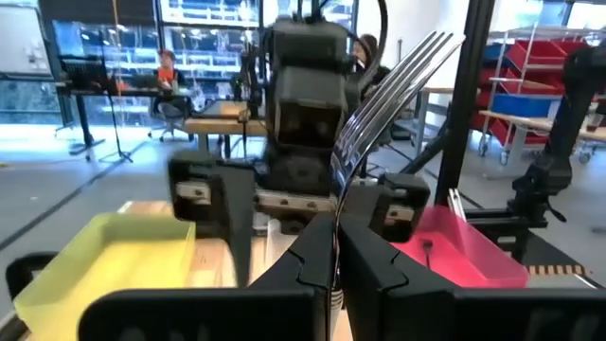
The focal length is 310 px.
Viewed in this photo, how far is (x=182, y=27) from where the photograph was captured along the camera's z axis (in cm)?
413.0

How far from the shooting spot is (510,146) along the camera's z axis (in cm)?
360.3

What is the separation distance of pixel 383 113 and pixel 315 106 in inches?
4.10

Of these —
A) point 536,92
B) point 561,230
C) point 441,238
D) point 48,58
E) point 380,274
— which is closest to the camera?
point 380,274

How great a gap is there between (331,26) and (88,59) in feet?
13.479

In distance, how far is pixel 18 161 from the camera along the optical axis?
326.9cm

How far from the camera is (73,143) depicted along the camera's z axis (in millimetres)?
3848

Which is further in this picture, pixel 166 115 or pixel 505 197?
pixel 166 115

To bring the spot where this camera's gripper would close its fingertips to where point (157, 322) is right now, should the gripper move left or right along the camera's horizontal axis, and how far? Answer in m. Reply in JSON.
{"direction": "left", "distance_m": 0.028}

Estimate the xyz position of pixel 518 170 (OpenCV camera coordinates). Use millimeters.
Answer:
(2510, -41, 3593)

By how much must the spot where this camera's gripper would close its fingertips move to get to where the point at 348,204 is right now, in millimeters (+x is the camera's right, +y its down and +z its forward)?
(17, 0, 82)

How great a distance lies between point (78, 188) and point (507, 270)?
3301mm

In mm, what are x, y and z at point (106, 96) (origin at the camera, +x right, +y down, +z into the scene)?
(-2321, -899, 3533)

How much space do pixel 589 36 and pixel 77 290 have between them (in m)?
5.260

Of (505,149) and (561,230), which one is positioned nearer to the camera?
(561,230)

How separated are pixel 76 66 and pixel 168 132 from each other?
4.295 ft

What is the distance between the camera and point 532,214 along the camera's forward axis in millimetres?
731

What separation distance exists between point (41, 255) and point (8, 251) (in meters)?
2.014

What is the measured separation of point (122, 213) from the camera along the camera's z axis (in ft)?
2.016

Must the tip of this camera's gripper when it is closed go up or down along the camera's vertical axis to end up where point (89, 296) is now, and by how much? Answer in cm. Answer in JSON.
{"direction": "down", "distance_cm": 17.2}

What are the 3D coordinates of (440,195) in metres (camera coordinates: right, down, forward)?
(0.302, 0.049, 0.685)

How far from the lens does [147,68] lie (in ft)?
12.708

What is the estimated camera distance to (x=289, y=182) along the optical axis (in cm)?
21.5

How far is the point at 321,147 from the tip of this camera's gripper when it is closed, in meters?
0.110

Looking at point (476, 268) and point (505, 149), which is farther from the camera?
point (505, 149)

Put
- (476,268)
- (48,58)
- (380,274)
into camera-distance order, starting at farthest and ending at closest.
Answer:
(48,58)
(476,268)
(380,274)

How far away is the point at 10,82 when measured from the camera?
387.4 centimetres
